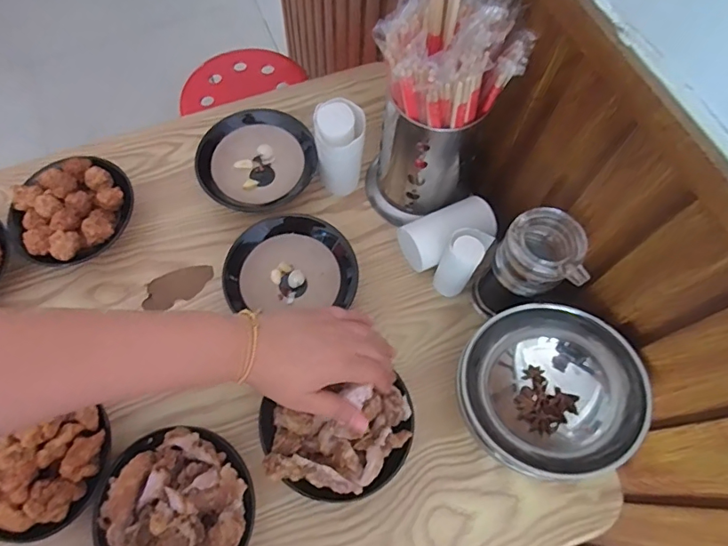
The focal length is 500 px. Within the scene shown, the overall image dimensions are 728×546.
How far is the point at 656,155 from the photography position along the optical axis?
0.34 metres

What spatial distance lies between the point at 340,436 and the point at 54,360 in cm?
23.5

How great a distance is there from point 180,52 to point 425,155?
1952 millimetres

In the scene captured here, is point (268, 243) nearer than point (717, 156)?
No

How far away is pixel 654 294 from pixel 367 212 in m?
0.30

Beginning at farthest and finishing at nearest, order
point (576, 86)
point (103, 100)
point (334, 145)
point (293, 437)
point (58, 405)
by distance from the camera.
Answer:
point (103, 100)
point (334, 145)
point (293, 437)
point (576, 86)
point (58, 405)

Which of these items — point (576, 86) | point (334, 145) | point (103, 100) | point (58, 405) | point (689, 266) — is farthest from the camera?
point (103, 100)

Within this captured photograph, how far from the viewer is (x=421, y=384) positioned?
512 mm

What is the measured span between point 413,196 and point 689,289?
0.26 metres

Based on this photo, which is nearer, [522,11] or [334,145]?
[522,11]

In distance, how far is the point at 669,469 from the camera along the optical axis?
449mm

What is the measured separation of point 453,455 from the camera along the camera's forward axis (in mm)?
483

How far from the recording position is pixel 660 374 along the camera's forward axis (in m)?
0.42

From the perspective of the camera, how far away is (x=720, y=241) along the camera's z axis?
0.32 meters

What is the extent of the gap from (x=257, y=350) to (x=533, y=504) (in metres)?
0.30

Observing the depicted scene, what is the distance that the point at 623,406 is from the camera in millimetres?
415

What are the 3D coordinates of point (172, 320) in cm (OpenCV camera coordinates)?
(-13.1, 3.2, 32.8)

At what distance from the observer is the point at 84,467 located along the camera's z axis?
0.40 meters

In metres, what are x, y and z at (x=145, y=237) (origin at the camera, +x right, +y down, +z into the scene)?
(-0.255, -0.041, 0.561)

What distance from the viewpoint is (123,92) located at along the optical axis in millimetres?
2025

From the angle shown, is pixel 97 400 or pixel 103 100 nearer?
pixel 97 400

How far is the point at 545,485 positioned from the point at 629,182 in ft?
0.91

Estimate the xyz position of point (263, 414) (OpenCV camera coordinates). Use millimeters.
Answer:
(-93, 130, 451)
